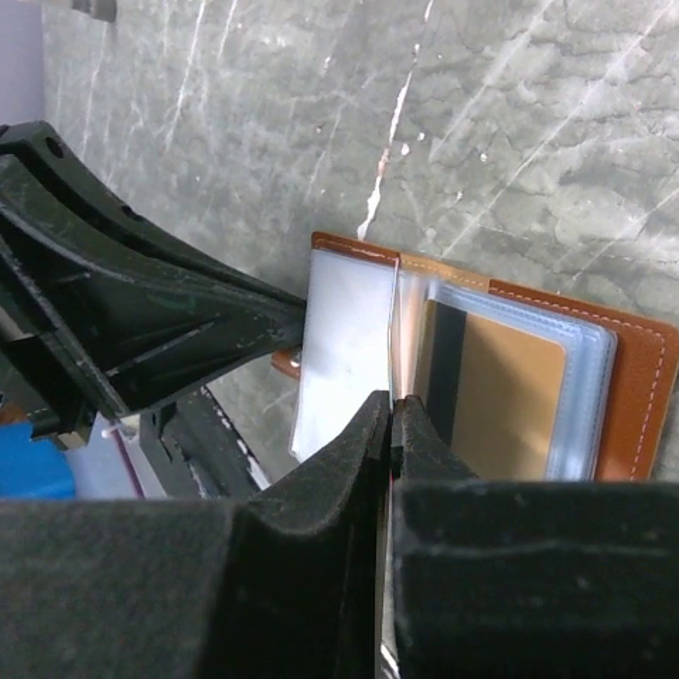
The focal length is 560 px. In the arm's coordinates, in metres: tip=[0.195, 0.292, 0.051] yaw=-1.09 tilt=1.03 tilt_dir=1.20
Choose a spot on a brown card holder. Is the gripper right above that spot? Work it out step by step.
Brown card holder: pixel (651, 345)
Spot straight below the gripper: (485, 377)
Error right in the picture ≈ 0.047 m
Error up in the picture ≈ 0.016 m
Picture right, in the arm's axes = (cos(yaw), sin(yaw)) = (cos(-1.09), sin(-1.09)) = (0.462, -0.887)
Picture up, in the arm's axes = (-sin(yaw), cos(yaw)) = (0.887, 0.462)
Move = error right · picture right + error up · picture up = 0.047 · (0.462, -0.887) + 0.016 · (0.887, 0.462) = (0.036, -0.034) m
Target = tip + move = (0.195, 0.292) + (0.036, -0.034) = (0.231, 0.258) m
Length of the move = √(0.036² + (-0.034)²) = 0.050 m
Lined up (within 0.02 m)? 0.050 ≥ 0.02, so no
